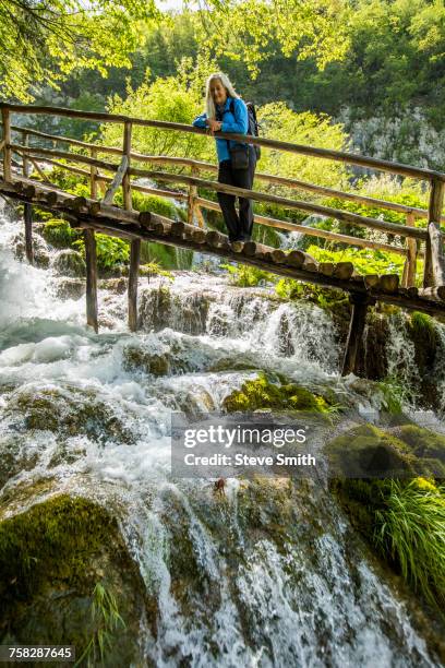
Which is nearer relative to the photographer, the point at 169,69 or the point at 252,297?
the point at 252,297

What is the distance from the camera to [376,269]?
726 centimetres

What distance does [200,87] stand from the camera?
15531 mm

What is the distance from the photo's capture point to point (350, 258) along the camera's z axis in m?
7.49

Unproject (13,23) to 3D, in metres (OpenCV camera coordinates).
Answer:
(-3.91, -5.80, 8.37)

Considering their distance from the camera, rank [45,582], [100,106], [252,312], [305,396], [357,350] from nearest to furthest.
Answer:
[45,582]
[305,396]
[357,350]
[252,312]
[100,106]

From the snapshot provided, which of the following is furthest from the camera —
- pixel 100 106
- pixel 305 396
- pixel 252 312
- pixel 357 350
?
pixel 100 106

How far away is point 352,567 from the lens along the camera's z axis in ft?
9.42

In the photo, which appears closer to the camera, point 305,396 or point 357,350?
point 305,396

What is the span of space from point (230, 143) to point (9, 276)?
17.5 ft

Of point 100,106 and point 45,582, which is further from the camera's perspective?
point 100,106

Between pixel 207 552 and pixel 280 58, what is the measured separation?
43.6 meters

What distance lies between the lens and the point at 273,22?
25.6 ft

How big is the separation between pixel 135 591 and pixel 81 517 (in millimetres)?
484

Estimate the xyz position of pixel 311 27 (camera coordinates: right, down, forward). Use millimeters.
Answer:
(1533, -5276, 7715)

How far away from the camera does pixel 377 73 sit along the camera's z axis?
116 feet

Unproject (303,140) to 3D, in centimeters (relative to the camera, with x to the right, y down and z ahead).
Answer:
(297, -707, 1634)

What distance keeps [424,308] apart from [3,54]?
9.91 m

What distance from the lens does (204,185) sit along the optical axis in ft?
17.4

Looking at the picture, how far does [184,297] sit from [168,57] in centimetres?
3646

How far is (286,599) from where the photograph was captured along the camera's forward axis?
2.64 meters

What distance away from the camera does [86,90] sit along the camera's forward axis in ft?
115

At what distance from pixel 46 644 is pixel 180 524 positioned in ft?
3.05
